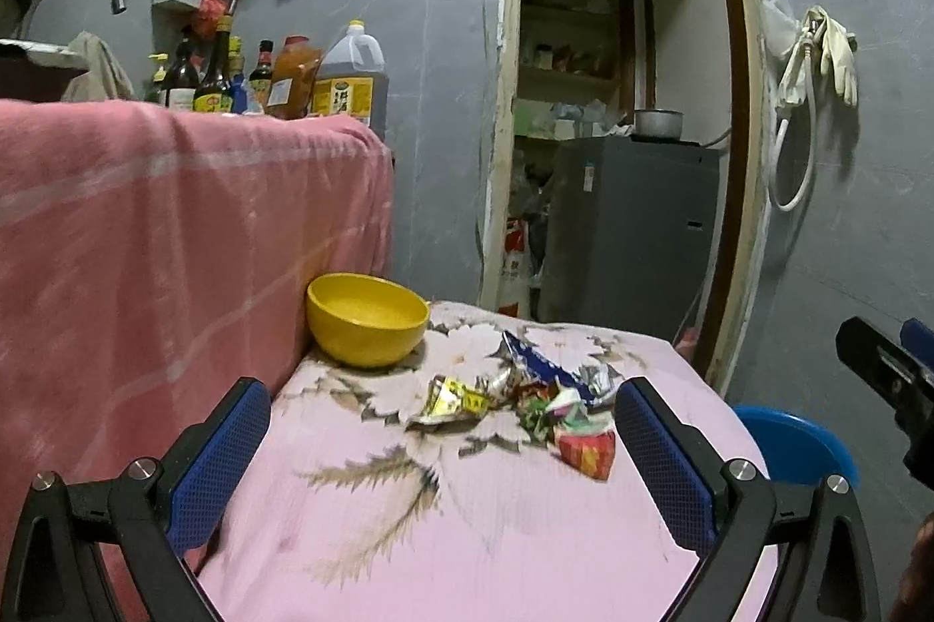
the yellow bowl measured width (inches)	4.8
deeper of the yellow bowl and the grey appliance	grey appliance
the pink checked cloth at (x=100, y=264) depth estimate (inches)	4.9
